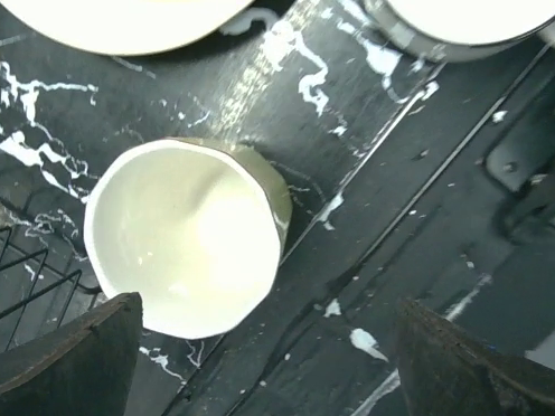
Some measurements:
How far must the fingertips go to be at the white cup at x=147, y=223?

~10cm

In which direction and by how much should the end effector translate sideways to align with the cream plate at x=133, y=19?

left: 7cm

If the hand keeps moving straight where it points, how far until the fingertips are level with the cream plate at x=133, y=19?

~17cm

